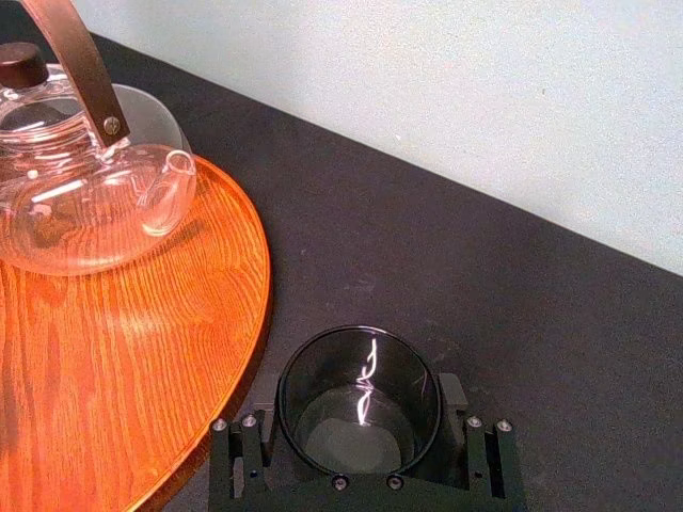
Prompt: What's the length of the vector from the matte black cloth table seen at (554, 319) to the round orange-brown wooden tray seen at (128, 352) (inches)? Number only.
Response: 10

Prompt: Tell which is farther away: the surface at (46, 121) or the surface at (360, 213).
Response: surface at (360, 213)

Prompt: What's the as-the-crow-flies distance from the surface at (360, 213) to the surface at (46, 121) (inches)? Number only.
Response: 8

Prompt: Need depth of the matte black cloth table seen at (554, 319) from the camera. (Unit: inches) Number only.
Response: 10

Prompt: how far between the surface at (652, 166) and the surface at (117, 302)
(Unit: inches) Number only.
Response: 14

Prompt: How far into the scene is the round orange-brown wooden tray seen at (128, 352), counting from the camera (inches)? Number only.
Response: 9

